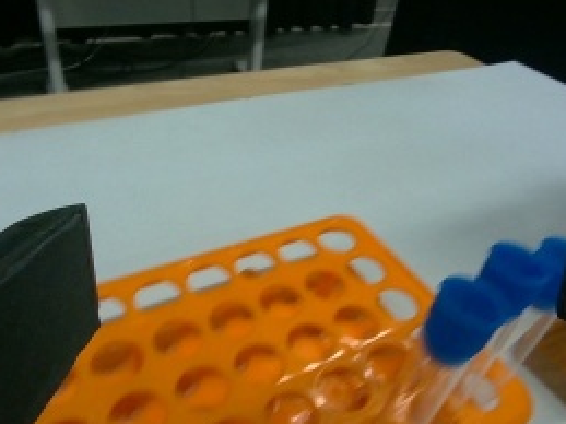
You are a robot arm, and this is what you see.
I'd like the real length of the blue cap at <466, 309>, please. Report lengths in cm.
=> 2.1
